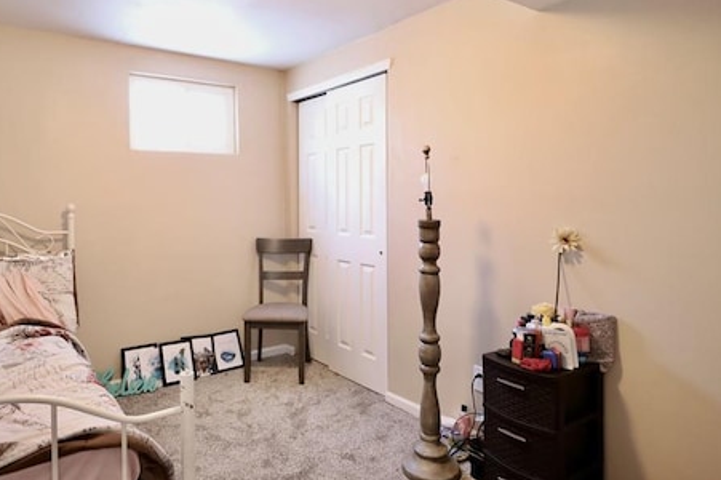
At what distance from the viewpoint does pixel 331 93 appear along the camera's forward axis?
138 inches

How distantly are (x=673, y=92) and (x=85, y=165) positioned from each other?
128 inches

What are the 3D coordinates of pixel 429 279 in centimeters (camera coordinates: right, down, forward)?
(32, 18, 237)

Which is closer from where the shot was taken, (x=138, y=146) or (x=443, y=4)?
(x=443, y=4)

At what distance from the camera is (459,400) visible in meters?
2.77

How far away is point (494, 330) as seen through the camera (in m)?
2.58

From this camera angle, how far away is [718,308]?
1.89 meters

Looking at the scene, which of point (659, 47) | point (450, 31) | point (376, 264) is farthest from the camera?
point (376, 264)

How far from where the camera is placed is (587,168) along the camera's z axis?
2177 millimetres

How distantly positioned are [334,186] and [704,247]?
2.25 meters

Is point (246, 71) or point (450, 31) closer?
point (450, 31)

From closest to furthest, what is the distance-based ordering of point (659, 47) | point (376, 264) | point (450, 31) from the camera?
point (659, 47)
point (450, 31)
point (376, 264)

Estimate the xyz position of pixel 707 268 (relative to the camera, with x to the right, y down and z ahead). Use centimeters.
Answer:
(126, 9, 191)

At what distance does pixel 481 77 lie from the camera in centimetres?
252

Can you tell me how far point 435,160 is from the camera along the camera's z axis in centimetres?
279

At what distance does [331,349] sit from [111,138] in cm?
225

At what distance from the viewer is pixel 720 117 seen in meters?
1.83

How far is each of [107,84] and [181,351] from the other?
6.54 feet

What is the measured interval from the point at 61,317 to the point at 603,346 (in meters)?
2.75

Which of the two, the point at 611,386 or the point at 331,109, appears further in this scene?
the point at 331,109

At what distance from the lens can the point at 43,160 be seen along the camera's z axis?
9.39ft

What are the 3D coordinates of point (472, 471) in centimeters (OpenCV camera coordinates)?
(51, 108, 240)

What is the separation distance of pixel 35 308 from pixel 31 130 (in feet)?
4.00
